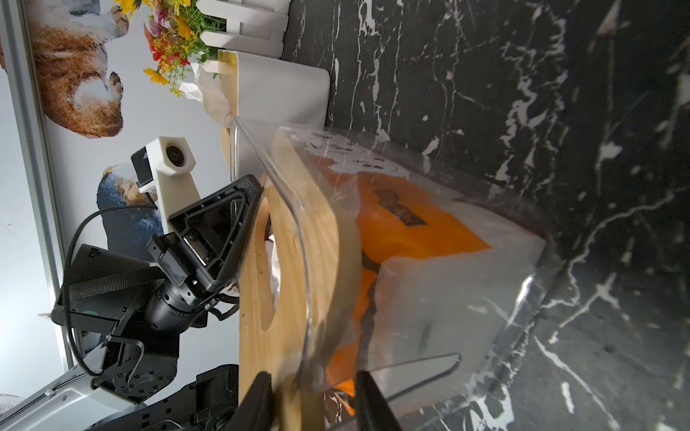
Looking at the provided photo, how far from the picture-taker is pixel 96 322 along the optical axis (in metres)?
0.244

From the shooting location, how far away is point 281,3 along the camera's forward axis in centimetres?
37.8

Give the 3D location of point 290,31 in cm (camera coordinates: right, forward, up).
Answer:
(-7.9, 38.8, 23.9)

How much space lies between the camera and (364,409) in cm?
7.5

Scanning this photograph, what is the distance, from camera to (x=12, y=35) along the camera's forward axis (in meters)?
0.417

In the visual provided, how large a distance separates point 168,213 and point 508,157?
0.254 m

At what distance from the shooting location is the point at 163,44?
1.244 feet

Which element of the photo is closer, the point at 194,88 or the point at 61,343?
the point at 194,88

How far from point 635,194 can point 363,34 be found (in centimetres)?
20.1

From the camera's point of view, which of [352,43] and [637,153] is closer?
[637,153]

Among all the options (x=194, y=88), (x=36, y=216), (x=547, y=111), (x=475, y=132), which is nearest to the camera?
(x=547, y=111)

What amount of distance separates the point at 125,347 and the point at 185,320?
7.1 centimetres

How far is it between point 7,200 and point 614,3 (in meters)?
0.806

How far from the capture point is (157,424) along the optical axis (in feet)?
1.098

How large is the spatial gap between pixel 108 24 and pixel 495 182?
708 millimetres

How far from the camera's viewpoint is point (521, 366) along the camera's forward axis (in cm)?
13.1

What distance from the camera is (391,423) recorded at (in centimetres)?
6.8

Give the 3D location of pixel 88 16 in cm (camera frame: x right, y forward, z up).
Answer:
(-47.8, 47.6, 34.7)

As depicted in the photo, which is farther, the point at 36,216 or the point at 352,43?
the point at 36,216

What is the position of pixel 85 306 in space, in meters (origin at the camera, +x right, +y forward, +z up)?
(-0.251, 0.235, -0.082)

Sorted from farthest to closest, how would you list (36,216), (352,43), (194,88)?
(36,216) > (194,88) > (352,43)

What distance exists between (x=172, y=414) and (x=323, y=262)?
433 mm

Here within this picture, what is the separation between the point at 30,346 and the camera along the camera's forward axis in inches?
19.34
